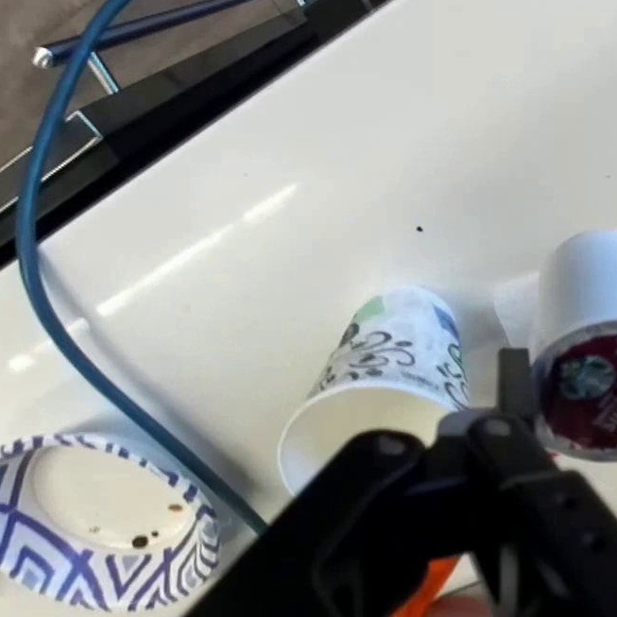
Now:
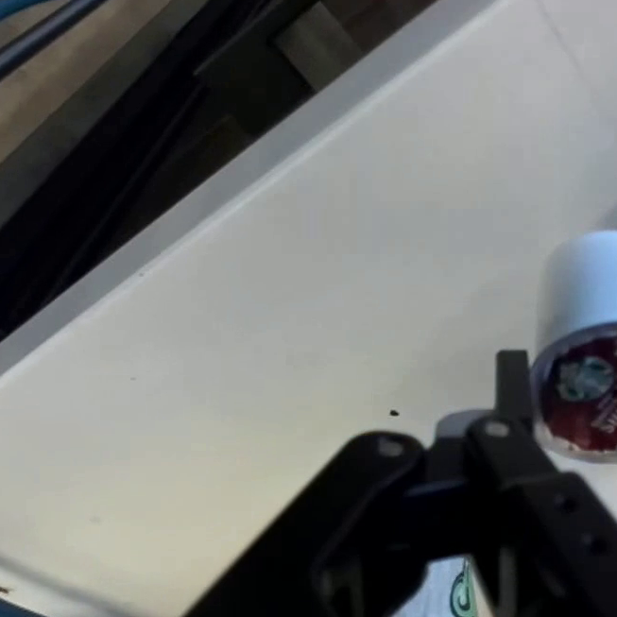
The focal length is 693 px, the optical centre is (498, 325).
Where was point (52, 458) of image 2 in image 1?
[171, 244]
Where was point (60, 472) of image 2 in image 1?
[173, 259]
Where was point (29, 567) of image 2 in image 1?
[124, 354]
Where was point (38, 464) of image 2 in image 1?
[160, 248]
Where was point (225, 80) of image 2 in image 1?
[325, 21]
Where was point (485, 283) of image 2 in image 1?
[494, 123]
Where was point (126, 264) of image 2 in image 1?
[257, 93]
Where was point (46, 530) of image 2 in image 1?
[148, 316]
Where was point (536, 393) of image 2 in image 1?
on the gripper
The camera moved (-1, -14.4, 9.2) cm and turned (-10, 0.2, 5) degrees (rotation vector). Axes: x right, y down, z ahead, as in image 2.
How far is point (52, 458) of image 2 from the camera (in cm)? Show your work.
In image 1: (171, 244)
Lens distortion: small
With the camera's turn undone = (171, 244) rotated by (10, -0.2, -5) degrees = (146, 148)
Parallax in y = 148 − 458 = -310 px
Pixels from centre = 148 − 325 = -177 px
Depth = (focal length × move down − pixels from centre × move ahead) ÷ parallax = (693 × (-14.4) − (-177) × 9.2) ÷ (-310) = (-9979.2 − (-1628.4)) ÷ (-310) = -8350.8 ÷ (-310) = 26.9 cm
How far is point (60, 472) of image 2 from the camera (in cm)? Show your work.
In image 1: (173, 259)
Lens distortion: small
With the camera's turn undone = (173, 259) rotated by (10, -0.2, -5) degrees = (151, 164)
Parallax in y = 164 − 472 = -308 px
Pixels from centre = 164 − 325 = -161 px
Depth = (focal length × move down − pixels from centre × move ahead) ÷ parallax = (693 × (-14.4) − (-161) × 9.2) ÷ (-308) = (-9979.2 − (-1481.2)) ÷ (-308) = -8498 ÷ (-308) = 27.6 cm
